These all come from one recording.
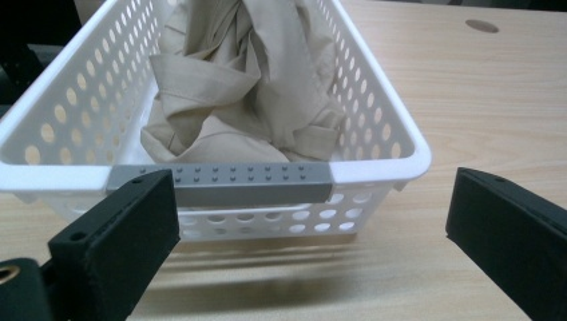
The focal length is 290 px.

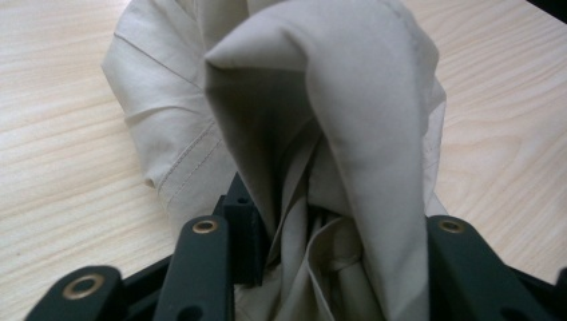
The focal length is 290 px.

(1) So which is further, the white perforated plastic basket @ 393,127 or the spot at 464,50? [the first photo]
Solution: the spot at 464,50
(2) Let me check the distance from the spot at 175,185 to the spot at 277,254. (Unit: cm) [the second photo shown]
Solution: ~4.1 centimeters
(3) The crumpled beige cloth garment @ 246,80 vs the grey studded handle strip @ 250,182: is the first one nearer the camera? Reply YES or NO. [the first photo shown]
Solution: NO
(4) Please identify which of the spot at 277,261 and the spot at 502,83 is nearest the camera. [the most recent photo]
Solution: the spot at 277,261
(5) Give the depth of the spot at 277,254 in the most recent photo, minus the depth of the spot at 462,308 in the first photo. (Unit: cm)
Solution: -7.2 centimeters
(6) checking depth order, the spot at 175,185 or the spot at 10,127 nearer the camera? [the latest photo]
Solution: the spot at 175,185
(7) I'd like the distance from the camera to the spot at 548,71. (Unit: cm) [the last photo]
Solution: ~23.9 centimeters
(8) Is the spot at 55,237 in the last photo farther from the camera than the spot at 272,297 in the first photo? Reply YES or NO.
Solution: NO
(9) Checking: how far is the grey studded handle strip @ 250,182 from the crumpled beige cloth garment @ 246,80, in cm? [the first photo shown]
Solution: ~5.6 centimeters
